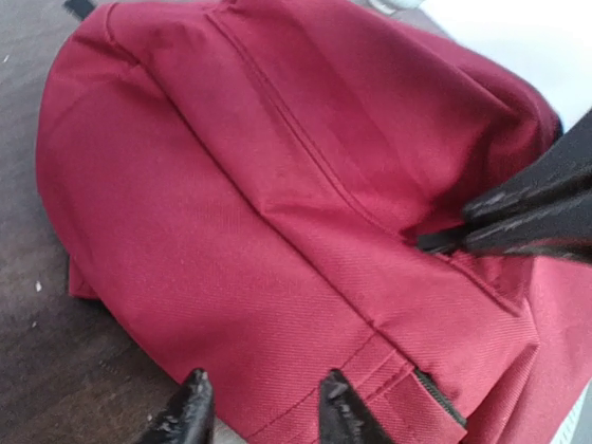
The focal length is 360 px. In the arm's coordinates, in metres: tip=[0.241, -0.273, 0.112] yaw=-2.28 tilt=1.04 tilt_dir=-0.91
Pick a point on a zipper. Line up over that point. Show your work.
Zipper: at (424, 377)
Where the gripper would land: (245, 389)
Gap right in the picture ≈ 0.060 m
Gap up in the picture ≈ 0.000 m
Picture right, in the arm's axes = (cos(yaw), sin(yaw)) = (cos(-2.28), sin(-2.28)) = (-0.651, -0.759)
Picture up, in the arm's axes = (-sin(yaw), cos(yaw)) = (0.759, -0.651)
Move = gap right · picture right + gap up · picture up = 0.060 · (-0.651, -0.759) + 0.000 · (0.759, -0.651) = (-0.039, -0.046) m
Goal = tip + move = (0.241, -0.273) + (-0.039, -0.046) = (0.202, -0.319) m
Distance to move = √((-0.039)² + (-0.046)²) = 0.060 m
Lined up before moving (within 0.02 m)? 0.060 ≥ 0.02, so no
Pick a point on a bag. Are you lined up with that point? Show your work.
Bag: at (252, 150)
Where the gripper would land: (245, 389)
Gap right in the picture ≈ -0.010 m
Gap up in the picture ≈ 0.075 m
Picture right, in the arm's axes = (cos(yaw), sin(yaw)) = (cos(-2.28), sin(-2.28)) = (-0.651, -0.759)
Picture up, in the arm's axes = (-sin(yaw), cos(yaw)) = (0.759, -0.651)
Move = gap right · picture right + gap up · picture up = -0.010 · (-0.651, -0.759) + 0.075 · (0.759, -0.651) = (0.063, -0.041) m
Goal = tip + move = (0.241, -0.273) + (0.063, -0.041) = (0.304, -0.314) m
Distance to move = √(0.063² + (-0.041)²) = 0.075 m
Lined up (within 0.02 m)? 0.075 ≥ 0.02, so no
